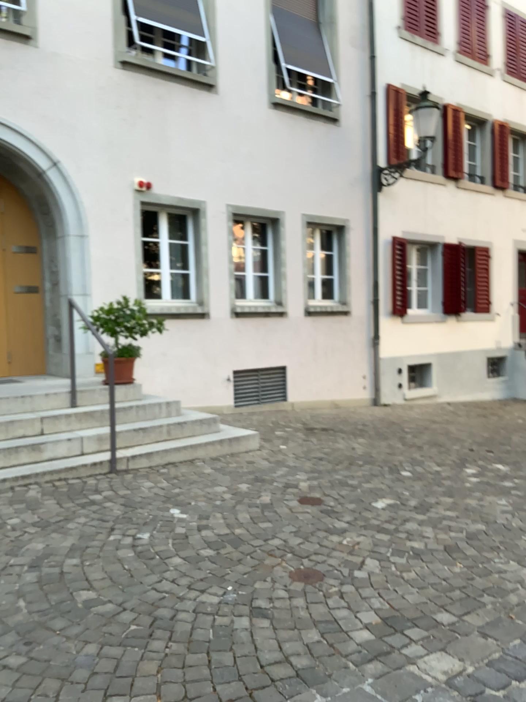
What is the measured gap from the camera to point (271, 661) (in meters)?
2.42

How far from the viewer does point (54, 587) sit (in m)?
2.93

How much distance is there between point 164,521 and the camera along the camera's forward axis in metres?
3.89

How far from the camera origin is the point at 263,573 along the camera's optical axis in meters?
3.17

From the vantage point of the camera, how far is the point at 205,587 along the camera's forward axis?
299 cm

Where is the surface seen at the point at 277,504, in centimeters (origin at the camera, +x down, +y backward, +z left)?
(115, -421, -11)

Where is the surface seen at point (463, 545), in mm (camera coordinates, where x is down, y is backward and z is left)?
(1253, -3643, -1247)

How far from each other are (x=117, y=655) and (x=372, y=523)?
1990 mm

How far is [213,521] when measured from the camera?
12.8 feet

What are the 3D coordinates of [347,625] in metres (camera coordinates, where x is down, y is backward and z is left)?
(1.26, -2.62, -0.38)

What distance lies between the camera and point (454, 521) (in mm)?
3900

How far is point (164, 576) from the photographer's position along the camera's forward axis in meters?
3.09

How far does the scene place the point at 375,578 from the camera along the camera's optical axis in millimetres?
3162

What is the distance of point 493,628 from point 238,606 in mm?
1175

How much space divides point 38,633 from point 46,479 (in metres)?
2.41
